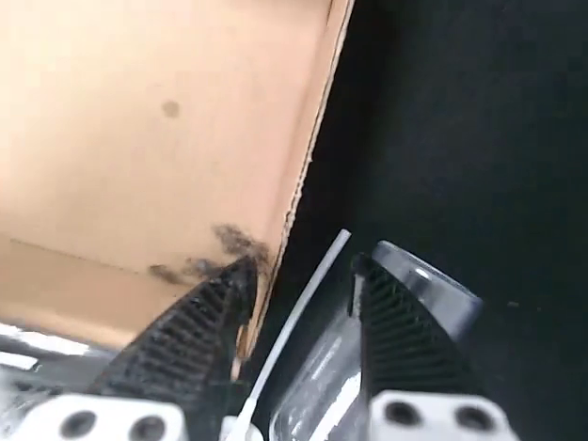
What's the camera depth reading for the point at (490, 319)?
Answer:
Approximately 0.185 m.
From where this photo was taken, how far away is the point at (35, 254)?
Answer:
Approximately 0.174 m.
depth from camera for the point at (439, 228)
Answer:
Approximately 0.179 m.
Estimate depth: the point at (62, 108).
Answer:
Approximately 0.171 m.
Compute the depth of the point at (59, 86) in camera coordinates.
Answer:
Approximately 0.170 m.
